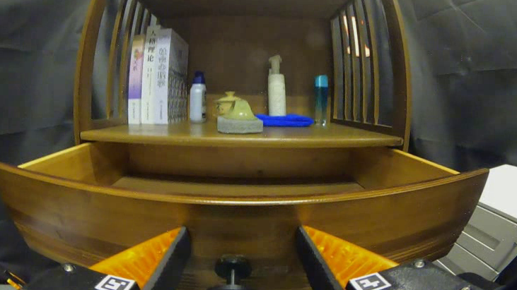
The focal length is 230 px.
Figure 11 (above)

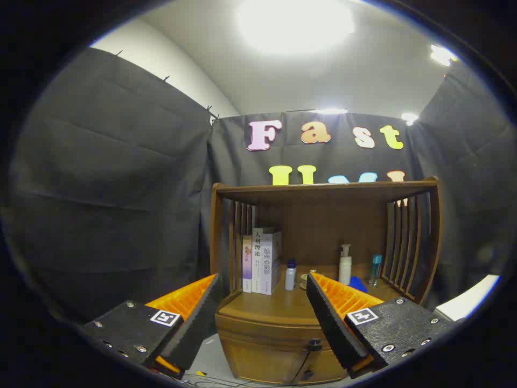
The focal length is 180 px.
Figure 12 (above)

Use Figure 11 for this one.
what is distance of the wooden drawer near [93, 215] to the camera About 13.2 cm from the camera.
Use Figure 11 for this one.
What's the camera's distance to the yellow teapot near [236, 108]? The yellow teapot near [236, 108] sits about 39.1 cm away.
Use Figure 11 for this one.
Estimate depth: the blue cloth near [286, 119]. Depth: 49.5 cm.
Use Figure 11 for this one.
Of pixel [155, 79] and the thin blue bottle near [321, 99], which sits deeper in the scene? I'd go with the thin blue bottle near [321, 99].
